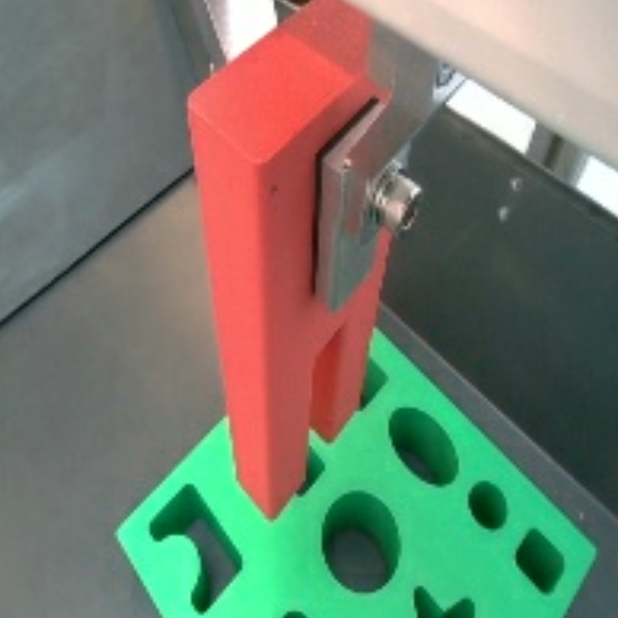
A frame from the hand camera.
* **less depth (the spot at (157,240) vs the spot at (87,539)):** The spot at (87,539)
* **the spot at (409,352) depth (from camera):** 46.3 centimetres
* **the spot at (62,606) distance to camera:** 34.6 centimetres
